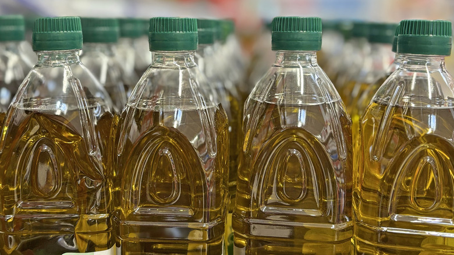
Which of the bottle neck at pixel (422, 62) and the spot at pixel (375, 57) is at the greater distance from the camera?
The spot at pixel (375, 57)
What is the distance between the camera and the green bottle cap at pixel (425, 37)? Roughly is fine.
0.51 metres
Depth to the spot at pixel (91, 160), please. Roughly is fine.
0.55 metres
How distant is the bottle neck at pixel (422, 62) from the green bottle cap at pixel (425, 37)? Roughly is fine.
0.03 metres
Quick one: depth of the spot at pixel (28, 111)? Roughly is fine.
0.55 metres
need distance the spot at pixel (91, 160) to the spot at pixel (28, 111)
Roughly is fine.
0.06 metres
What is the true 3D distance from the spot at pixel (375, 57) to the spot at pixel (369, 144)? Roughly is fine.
0.26 metres
